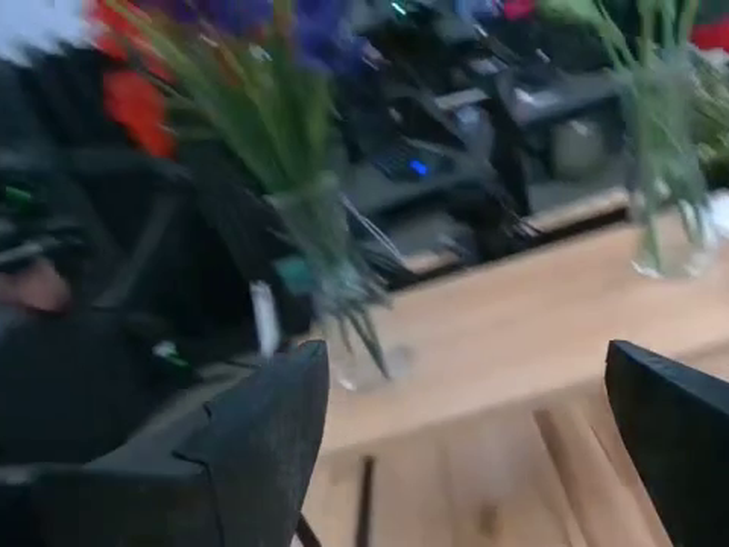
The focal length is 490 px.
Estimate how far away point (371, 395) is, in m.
0.333
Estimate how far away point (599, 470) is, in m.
0.403
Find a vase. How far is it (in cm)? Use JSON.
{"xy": [670, 213], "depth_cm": 34.0}
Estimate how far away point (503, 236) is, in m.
0.790
